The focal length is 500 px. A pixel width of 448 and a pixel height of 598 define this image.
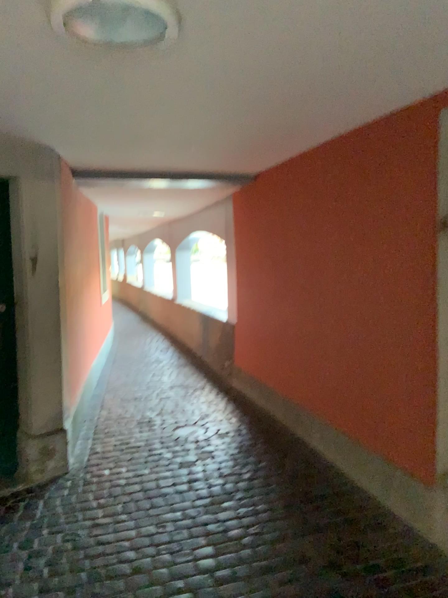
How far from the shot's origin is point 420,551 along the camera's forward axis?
92.6 inches

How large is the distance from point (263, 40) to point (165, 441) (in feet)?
9.39

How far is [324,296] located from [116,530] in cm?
187

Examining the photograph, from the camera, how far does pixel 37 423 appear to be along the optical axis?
314cm

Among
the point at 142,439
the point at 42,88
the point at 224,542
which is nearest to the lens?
the point at 42,88

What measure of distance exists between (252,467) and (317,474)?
1.37 ft

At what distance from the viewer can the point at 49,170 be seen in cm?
304

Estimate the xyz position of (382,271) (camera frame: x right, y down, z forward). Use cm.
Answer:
(87, -12, 271)

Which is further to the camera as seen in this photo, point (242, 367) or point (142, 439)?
point (242, 367)

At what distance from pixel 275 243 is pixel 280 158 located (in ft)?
2.35

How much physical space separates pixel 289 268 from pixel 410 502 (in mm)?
1861

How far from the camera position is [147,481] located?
10.1 ft

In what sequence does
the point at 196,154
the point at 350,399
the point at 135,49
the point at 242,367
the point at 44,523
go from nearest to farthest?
the point at 135,49, the point at 44,523, the point at 350,399, the point at 196,154, the point at 242,367

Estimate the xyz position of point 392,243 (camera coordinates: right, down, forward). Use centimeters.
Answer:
(89, -26, 263)

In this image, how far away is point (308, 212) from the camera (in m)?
3.50

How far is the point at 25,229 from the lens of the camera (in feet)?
10.0

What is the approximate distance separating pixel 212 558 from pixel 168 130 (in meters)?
2.15

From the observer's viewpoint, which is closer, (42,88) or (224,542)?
(42,88)

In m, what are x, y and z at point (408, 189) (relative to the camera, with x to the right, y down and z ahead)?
(0.92, -0.51, 2.48)

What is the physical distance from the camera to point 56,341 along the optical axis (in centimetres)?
312

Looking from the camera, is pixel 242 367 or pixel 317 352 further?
pixel 242 367

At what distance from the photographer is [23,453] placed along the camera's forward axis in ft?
10.3

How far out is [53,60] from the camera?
5.68 feet
